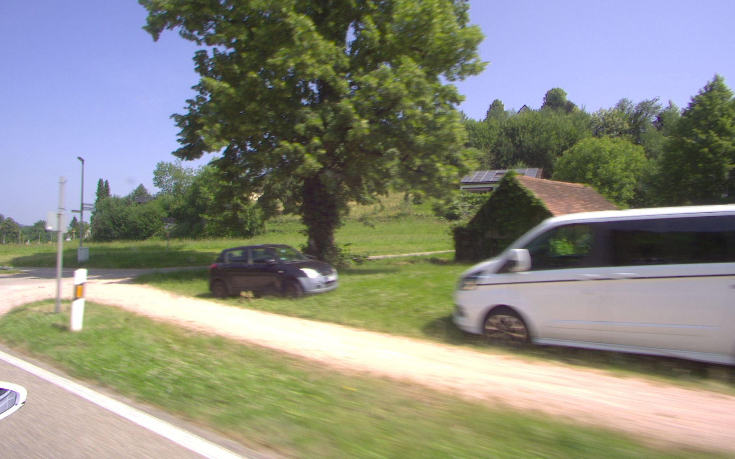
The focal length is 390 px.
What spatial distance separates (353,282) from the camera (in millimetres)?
11659

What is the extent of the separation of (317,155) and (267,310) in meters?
6.51

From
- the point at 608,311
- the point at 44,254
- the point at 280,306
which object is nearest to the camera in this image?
the point at 608,311

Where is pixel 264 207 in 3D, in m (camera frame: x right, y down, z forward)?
(-4.10, -0.85, 15.57)

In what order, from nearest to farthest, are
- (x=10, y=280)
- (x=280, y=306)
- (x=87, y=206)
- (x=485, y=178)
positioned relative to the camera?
1. (x=280, y=306)
2. (x=10, y=280)
3. (x=87, y=206)
4. (x=485, y=178)

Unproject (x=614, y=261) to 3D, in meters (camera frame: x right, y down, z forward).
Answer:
(3.13, 0.39, 4.89)

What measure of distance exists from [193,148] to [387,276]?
39.4 ft

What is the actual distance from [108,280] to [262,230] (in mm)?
55540

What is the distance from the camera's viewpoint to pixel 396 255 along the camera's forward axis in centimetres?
2769

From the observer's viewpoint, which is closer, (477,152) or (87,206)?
(477,152)

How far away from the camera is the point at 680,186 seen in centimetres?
3276

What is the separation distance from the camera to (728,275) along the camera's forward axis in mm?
4249

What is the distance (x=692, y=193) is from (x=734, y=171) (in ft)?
9.00

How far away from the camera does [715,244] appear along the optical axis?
4.39 meters

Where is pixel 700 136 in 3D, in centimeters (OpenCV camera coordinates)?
(2570, -694, 2998)

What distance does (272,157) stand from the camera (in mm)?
14432

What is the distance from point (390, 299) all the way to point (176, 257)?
1949 centimetres

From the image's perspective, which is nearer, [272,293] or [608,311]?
[608,311]

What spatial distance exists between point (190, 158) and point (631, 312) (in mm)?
17537

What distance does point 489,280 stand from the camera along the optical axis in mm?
5820

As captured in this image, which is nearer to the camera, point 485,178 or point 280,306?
point 280,306

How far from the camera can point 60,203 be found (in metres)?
7.39

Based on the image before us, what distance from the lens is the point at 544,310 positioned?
5323 millimetres
